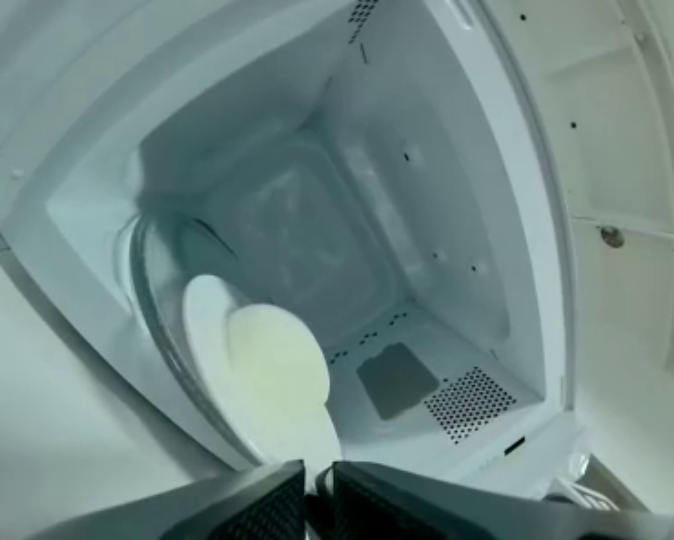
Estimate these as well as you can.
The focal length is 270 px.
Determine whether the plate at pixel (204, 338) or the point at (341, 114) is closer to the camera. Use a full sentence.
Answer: The nearer to the camera, of the plate at pixel (204, 338) and the point at (341, 114), is the plate at pixel (204, 338).
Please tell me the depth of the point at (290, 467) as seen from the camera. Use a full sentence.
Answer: Seen from the camera, the point at (290, 467) lies at a depth of 0.086 meters.
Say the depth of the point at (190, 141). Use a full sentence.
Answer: The distance between the lens and the point at (190, 141) is 0.190 meters.
